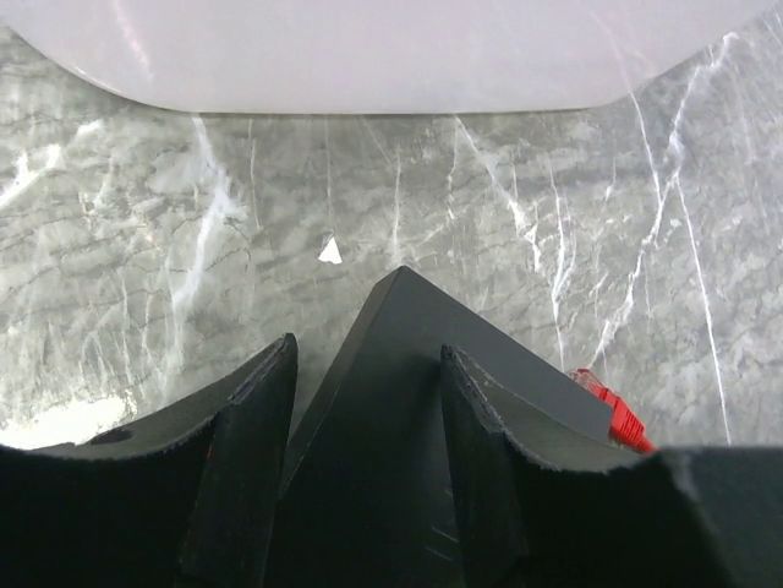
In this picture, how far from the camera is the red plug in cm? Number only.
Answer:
19.6
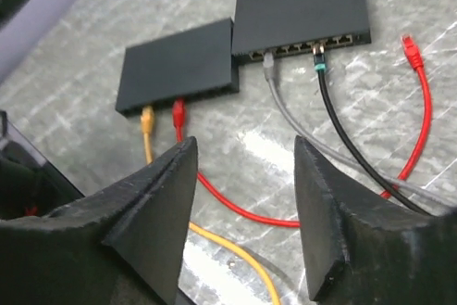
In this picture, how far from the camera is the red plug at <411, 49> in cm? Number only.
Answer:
36.8
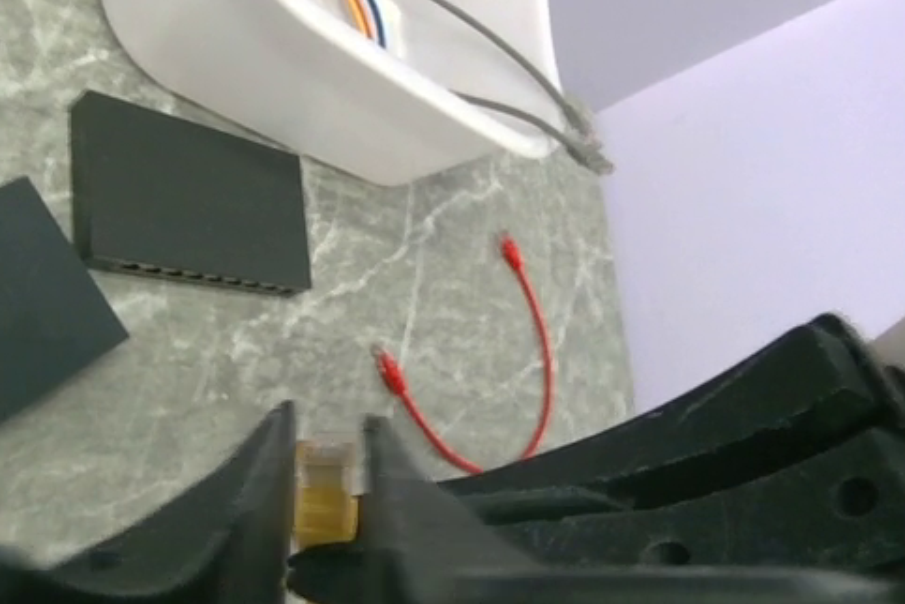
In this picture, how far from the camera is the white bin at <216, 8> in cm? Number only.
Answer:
39.2
